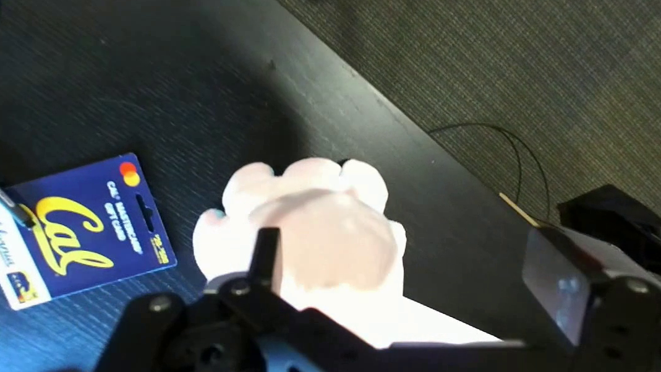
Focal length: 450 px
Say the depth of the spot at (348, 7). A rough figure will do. The camera is 104 centimetres from the spot at (348, 7).
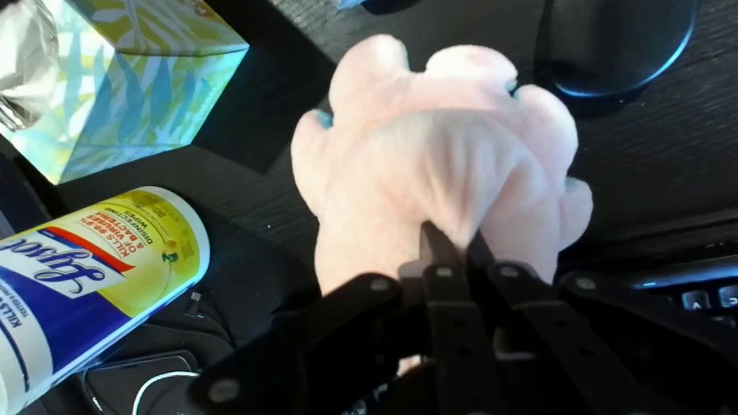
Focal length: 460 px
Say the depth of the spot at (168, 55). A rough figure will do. The camera is 28 centimetres from the spot at (168, 55).
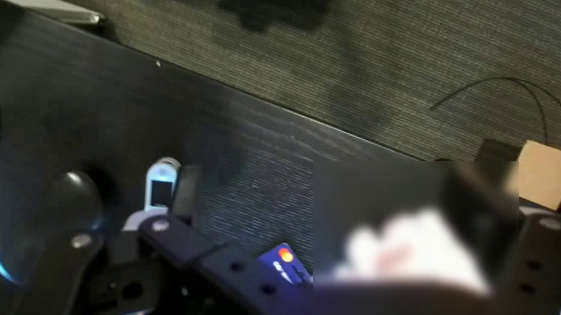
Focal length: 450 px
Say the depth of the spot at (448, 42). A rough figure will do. The camera is 122 centimetres from the spot at (448, 42).
